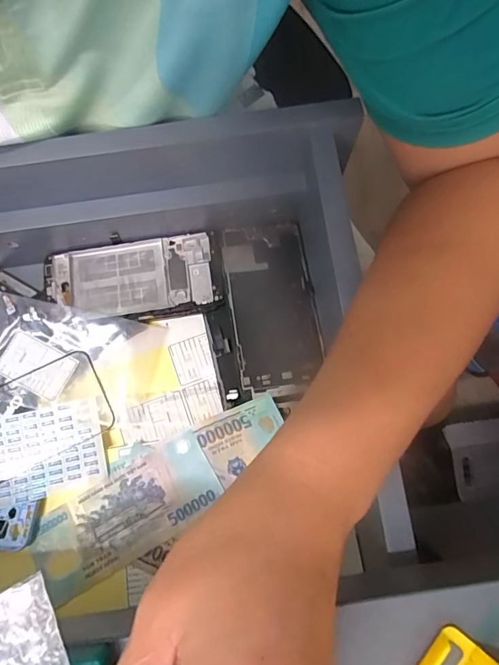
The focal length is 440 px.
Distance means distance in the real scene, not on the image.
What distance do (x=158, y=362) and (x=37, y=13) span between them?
0.810ft

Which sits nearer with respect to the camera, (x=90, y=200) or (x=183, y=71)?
(x=183, y=71)

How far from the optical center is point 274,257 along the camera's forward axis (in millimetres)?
387

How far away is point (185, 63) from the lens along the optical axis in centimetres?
25.0

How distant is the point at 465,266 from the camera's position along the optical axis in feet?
0.772

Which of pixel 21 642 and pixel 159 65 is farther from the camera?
pixel 159 65

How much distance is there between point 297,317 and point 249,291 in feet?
0.154

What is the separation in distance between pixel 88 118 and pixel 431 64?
21.7 cm

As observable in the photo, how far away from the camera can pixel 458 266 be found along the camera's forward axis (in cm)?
23.6

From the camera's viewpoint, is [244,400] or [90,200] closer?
[244,400]

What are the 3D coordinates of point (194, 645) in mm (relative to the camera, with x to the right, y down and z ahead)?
(-19, 105, 146)

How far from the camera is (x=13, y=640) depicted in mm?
184

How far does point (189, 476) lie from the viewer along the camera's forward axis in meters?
0.350

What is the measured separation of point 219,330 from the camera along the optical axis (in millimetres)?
378

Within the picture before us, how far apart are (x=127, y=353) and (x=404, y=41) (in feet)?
0.956

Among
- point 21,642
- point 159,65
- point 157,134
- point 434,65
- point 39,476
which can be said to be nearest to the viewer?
point 21,642

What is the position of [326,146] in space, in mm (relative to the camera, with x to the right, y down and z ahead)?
(54, -131, 306)

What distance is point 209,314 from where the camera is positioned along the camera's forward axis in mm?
383

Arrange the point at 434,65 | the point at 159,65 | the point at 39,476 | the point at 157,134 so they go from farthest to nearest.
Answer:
the point at 157,134 → the point at 39,476 → the point at 159,65 → the point at 434,65

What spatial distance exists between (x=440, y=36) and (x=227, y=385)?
0.264 metres

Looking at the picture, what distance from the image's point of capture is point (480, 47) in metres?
0.217

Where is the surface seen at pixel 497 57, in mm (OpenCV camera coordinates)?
(125, -139, 220)

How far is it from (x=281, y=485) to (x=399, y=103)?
0.214 m
